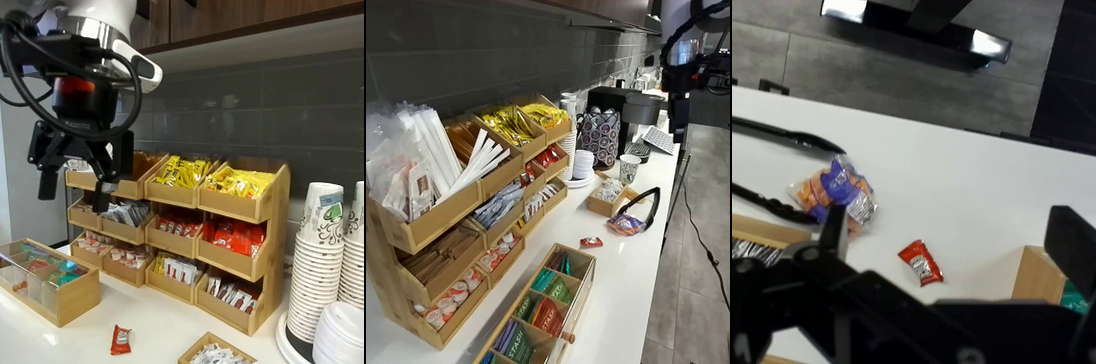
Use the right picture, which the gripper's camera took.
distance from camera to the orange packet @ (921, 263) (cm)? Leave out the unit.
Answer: 52.4
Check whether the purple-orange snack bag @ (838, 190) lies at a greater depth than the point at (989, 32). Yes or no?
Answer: No
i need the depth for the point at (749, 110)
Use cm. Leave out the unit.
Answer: 46.3
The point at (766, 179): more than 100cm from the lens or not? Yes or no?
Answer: No
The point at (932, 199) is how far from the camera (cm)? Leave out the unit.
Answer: 52.1
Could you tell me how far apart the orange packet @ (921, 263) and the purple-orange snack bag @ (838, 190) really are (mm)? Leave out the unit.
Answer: 158
